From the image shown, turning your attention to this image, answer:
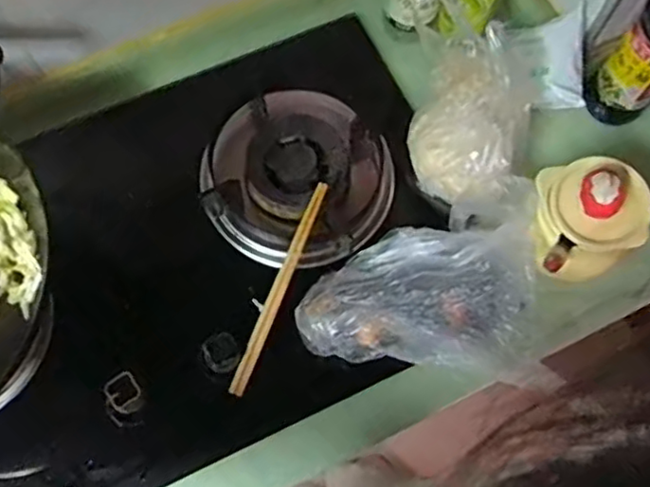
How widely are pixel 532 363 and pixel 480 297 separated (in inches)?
3.16

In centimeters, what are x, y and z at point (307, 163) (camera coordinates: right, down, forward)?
(-2.0, -9.3, 75.6)

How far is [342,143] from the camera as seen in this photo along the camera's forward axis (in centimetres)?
76.7

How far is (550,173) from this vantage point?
27.16 inches

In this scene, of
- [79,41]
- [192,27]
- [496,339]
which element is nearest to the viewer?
[496,339]

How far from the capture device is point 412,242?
701 millimetres

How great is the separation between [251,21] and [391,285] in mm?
405

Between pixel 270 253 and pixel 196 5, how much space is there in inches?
13.17

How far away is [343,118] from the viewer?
77.1cm

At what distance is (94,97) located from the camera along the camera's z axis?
0.793 meters

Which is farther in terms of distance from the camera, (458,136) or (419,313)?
(458,136)

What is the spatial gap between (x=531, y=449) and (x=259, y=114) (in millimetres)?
515

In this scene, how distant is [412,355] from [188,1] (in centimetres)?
51.3

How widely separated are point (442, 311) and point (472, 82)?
250mm

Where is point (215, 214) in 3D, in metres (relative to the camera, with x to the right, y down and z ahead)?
(-0.126, -0.033, 0.749)

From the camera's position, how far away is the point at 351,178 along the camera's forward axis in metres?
0.769

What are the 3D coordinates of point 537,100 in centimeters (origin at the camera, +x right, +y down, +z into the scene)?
(25.8, -17.3, 78.8)

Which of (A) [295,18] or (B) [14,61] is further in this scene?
(A) [295,18]

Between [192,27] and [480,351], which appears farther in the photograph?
[192,27]

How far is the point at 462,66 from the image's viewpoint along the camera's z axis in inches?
27.83

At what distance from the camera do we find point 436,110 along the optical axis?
76.5 centimetres

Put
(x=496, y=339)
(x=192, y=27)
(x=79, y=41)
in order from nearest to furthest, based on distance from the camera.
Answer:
1. (x=496, y=339)
2. (x=79, y=41)
3. (x=192, y=27)

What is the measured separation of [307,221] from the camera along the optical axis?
2.357ft
